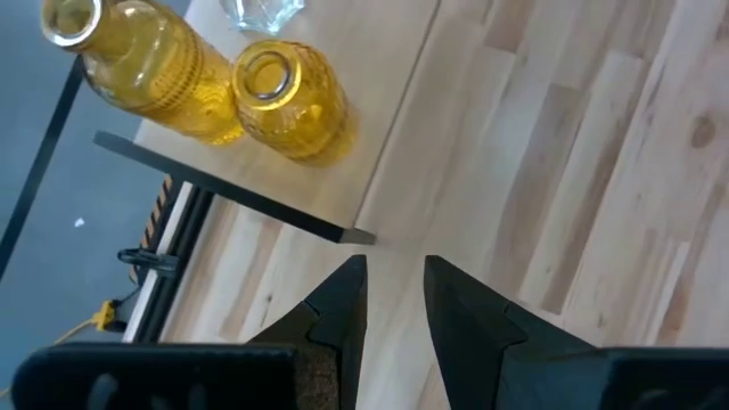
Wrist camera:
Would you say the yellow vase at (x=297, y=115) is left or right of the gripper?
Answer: left
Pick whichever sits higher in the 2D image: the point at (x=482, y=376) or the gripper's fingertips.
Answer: the gripper's fingertips
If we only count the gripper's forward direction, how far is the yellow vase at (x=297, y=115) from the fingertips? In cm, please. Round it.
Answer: 10 cm
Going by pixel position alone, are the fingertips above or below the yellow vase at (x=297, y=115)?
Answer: below
